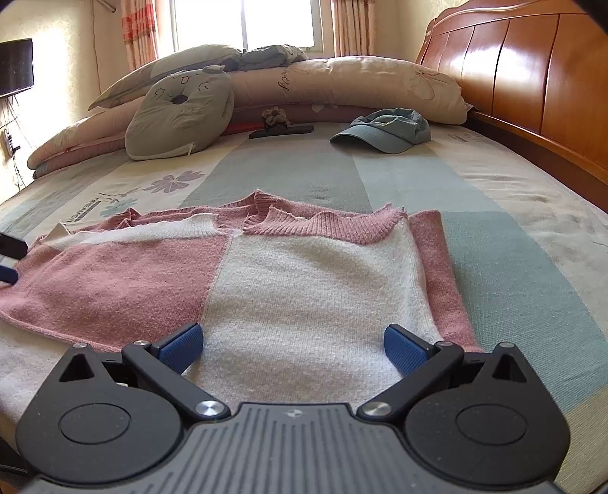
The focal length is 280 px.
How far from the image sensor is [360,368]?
132 mm

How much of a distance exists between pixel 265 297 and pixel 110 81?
9.914ft

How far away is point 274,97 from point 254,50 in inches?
8.16

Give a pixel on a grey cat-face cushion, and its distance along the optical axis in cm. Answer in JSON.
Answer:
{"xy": [179, 118], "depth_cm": 60.6}

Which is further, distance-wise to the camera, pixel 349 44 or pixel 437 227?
pixel 349 44

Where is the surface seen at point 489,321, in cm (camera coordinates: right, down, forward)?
(13.0, 4.1, 15.4)

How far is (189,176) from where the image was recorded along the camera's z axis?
1.542 ft

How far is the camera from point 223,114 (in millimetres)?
649

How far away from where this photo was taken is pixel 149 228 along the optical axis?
246 millimetres

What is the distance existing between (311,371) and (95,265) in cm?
20.6

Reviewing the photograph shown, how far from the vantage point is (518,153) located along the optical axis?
552mm

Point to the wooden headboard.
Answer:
(532, 87)

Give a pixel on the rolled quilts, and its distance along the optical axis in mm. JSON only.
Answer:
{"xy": [342, 87], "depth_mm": 710}

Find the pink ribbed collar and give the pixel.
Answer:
(266, 205)

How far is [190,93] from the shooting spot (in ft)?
2.133

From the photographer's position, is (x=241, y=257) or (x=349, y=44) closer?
(x=241, y=257)

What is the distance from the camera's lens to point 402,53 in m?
1.817

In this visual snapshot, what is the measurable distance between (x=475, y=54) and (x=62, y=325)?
51.12 inches

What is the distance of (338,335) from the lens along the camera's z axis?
0.150 meters

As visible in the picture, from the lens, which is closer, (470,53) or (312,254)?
(312,254)

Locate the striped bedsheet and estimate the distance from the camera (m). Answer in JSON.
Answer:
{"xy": [494, 236], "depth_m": 0.234}

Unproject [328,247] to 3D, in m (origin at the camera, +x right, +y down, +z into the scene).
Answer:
(0.025, -0.010, 0.205)

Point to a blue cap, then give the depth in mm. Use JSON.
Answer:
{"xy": [384, 129], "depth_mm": 514}
